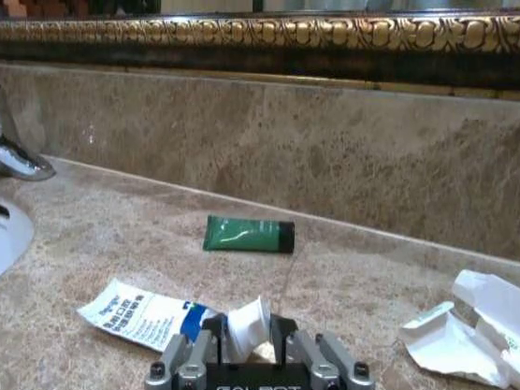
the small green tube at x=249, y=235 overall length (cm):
9.9
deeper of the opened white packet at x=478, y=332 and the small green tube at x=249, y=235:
small green tube
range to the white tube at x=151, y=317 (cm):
25.4
